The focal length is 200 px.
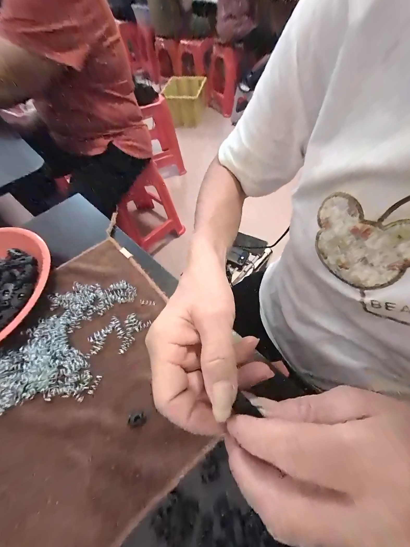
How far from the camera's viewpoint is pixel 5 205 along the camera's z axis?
0.421 metres

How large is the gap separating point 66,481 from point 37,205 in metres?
0.490

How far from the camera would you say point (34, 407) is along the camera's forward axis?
195 millimetres

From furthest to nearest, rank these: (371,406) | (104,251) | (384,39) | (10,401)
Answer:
(104,251) > (10,401) > (384,39) > (371,406)

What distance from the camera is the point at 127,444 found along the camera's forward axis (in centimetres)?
17.8

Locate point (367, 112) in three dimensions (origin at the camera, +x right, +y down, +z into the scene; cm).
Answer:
(12.8, -12.7, 16.1)

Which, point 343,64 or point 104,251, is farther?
point 104,251

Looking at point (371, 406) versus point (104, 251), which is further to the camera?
point (104, 251)

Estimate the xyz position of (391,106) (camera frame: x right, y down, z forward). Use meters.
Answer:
(0.137, -0.122, 0.149)

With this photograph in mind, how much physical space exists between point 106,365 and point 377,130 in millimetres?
318

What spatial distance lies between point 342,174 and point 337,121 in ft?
0.144

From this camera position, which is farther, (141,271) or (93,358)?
(141,271)

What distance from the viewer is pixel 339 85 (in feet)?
0.543

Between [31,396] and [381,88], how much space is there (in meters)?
0.394

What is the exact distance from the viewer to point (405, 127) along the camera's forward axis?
0.483ft

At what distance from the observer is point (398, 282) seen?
0.599ft

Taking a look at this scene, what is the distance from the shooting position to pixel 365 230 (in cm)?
18.6

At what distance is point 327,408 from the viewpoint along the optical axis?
0.391 feet

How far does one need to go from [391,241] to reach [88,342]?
31.0 cm

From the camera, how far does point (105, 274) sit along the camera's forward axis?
27.4cm

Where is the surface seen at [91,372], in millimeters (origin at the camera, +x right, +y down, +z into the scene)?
(-115, 100, 207)

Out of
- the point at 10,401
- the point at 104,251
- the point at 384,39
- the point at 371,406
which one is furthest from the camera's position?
the point at 104,251

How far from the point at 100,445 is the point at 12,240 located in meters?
0.286
